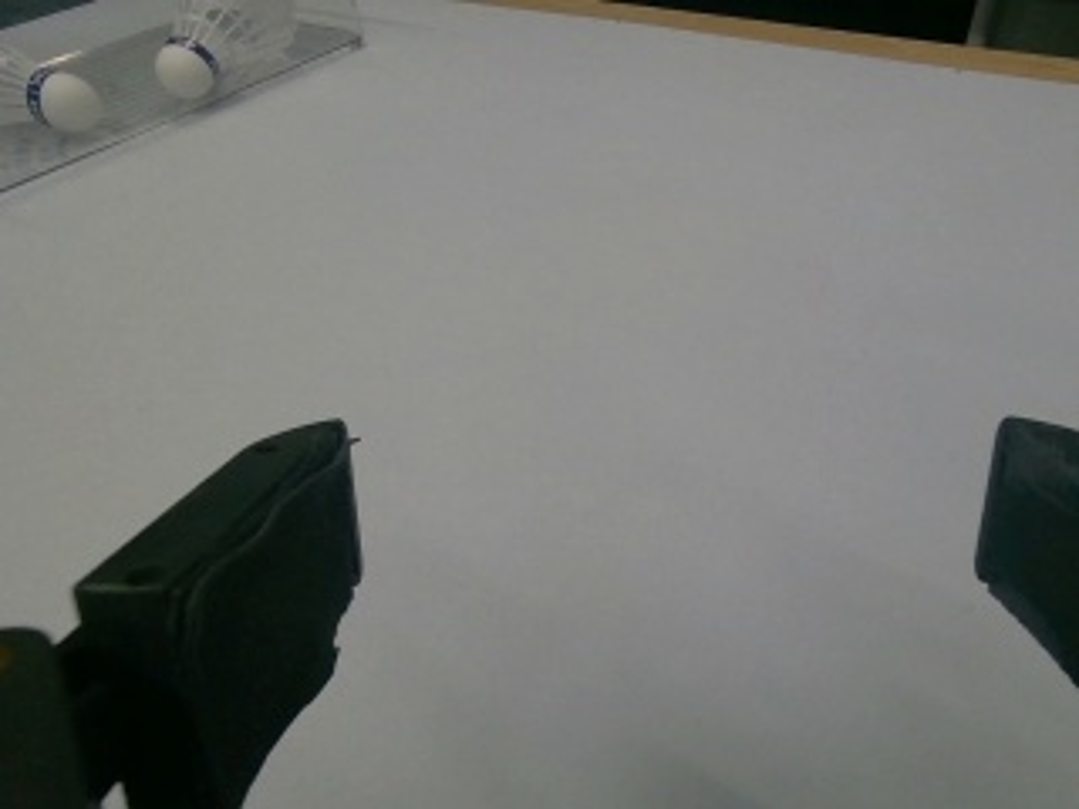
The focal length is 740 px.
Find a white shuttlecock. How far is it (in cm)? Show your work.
Location: (230, 35)
Edges: (163, 50), (284, 50)
Apparent size = 284 - 163 = 121 px
True size ≈ 6.7 cm
Depth = focal length * true size / apparent size = 740 * 6.7 / 121 = 41.0 cm
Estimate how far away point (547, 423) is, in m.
0.201
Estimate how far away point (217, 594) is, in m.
0.062
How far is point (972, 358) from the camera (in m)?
0.213
